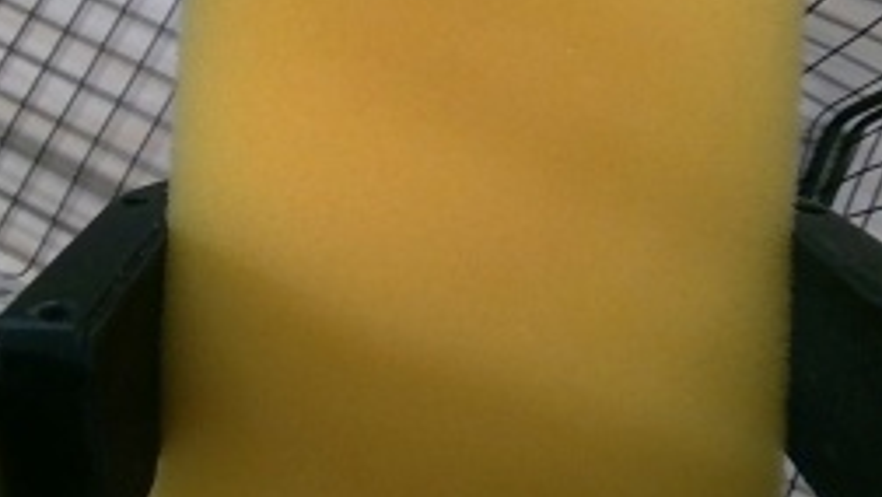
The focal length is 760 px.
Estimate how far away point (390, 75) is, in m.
0.079
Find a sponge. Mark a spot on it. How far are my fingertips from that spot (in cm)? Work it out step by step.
Where the fingertips would meet: pixel (443, 211), depth ≈ 11.2 cm
Sponge: pixel (484, 208), depth ≈ 7.9 cm
Ahead = object depth - fingertip depth = 7.9 - 11.2 = -3.3 cm
Right of the fingertips ≈ 0.2 cm
Down from the fingertips ≈ -0.2 cm
Total distance = √(ahead² + right² + down²) = √((-3.3)² + 0.2² + (-0.2)²) = 3.3 cm
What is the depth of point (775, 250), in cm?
8.0
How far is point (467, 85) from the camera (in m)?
0.079
